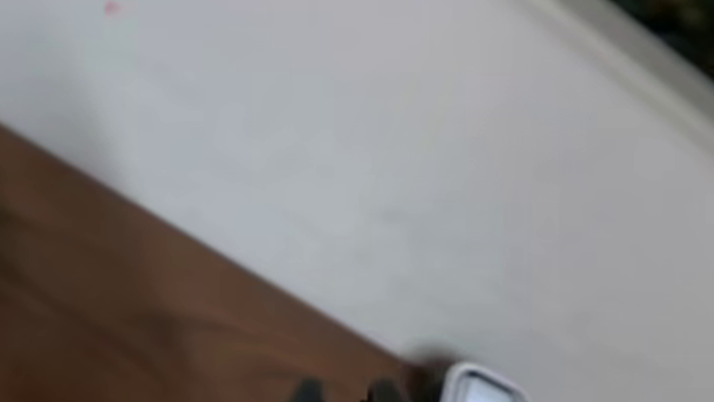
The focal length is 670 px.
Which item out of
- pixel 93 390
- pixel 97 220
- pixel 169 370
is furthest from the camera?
pixel 97 220

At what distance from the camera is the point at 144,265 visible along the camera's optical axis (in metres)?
0.575

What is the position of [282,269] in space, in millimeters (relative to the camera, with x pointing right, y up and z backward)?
(-72, -66, -643)

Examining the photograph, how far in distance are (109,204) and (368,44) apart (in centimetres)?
28.0

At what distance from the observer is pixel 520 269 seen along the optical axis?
1.948ft

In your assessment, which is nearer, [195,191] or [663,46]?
[663,46]

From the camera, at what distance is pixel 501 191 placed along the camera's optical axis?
0.547m

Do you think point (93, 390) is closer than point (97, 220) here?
Yes

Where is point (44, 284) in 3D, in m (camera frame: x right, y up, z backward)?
(-0.244, -0.065, -0.514)

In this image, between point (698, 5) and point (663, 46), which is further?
point (698, 5)

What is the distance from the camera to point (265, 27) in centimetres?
49.2

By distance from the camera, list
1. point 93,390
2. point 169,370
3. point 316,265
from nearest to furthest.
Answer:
point 93,390, point 169,370, point 316,265

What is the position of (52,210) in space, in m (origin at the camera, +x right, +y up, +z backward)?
(-0.258, -0.008, -0.556)

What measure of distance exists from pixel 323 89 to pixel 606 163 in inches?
8.88

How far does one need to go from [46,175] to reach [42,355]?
0.168 metres

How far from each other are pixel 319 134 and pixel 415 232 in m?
0.125

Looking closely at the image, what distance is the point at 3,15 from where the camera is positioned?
0.521 meters

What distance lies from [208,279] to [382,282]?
161mm

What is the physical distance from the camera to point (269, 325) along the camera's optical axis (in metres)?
0.615

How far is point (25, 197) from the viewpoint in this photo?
1.800 feet

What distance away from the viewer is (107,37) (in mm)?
519

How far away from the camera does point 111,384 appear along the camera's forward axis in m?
0.498

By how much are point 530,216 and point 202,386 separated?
0.993 feet
